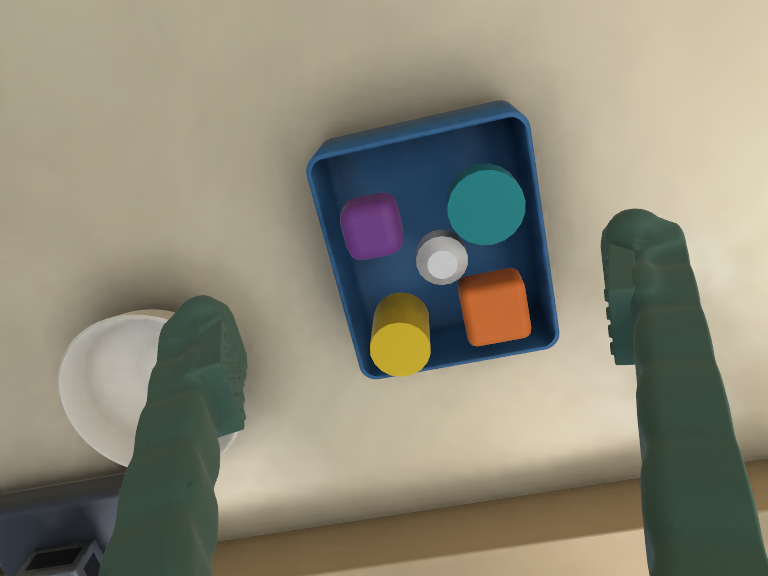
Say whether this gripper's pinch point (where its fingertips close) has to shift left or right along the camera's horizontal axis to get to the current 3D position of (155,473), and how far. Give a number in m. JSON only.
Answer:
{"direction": "left", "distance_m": 0.046}

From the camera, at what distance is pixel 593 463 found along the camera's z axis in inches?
18.67

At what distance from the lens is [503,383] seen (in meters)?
0.452

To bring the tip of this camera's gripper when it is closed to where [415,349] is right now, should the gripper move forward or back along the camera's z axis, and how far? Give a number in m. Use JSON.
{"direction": "forward", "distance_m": 0.164}

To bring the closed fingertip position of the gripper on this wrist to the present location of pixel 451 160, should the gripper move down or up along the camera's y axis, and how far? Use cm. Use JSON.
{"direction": "up", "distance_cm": 7.9}

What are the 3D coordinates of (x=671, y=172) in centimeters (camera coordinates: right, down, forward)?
(17.5, -7.0, 39.1)

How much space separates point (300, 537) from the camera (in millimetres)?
499

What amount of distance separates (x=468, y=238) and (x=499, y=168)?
0.039 metres

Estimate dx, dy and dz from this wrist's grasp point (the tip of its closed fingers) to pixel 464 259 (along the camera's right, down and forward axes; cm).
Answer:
(3.5, -1.7, 17.1)

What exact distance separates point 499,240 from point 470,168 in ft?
0.133

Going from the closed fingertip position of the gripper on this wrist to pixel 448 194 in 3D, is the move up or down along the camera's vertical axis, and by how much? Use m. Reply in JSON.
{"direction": "up", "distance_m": 0.051}

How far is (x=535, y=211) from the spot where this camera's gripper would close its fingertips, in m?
0.200

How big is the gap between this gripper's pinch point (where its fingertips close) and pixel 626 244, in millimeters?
55

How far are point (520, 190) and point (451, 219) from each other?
0.038 m

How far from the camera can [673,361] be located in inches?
4.09

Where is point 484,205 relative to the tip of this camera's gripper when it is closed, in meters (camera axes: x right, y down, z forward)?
(0.043, -0.044, 0.158)

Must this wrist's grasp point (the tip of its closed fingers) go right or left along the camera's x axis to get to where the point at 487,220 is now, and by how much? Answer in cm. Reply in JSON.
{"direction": "right", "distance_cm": 4.5}

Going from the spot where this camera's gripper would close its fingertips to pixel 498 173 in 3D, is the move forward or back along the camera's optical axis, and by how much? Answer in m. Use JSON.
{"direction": "forward", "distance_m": 0.151}

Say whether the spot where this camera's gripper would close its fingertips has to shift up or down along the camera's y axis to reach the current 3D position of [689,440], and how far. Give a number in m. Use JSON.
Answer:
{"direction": "down", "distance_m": 0.019}

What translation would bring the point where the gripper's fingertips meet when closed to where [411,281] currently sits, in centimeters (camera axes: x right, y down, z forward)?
(1.0, -0.6, 24.8)
